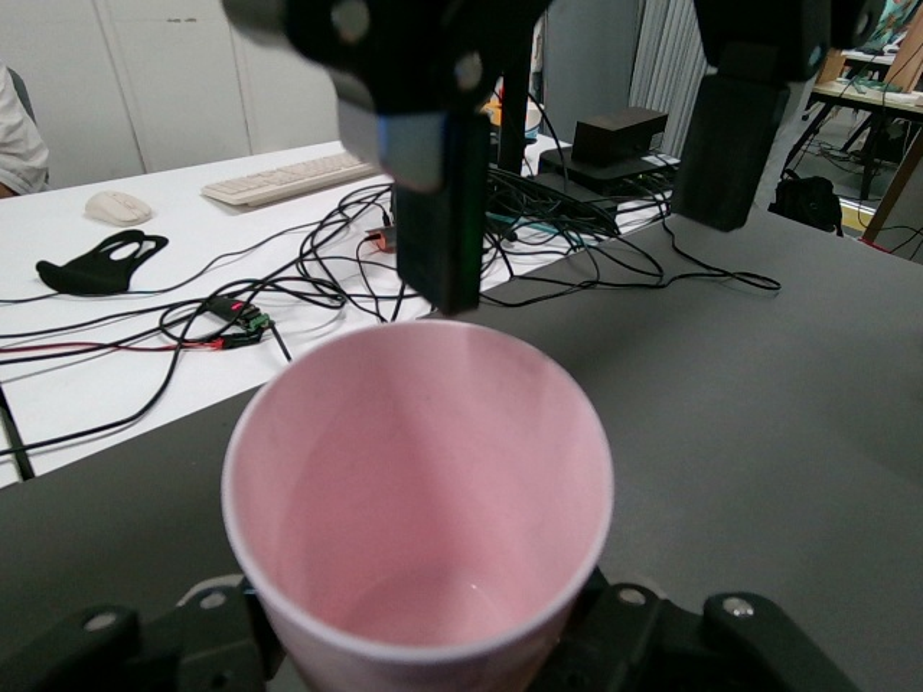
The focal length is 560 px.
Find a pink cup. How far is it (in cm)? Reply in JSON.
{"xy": [418, 486], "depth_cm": 16.1}
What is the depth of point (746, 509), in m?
0.477
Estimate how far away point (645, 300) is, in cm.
75.3
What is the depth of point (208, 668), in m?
0.085
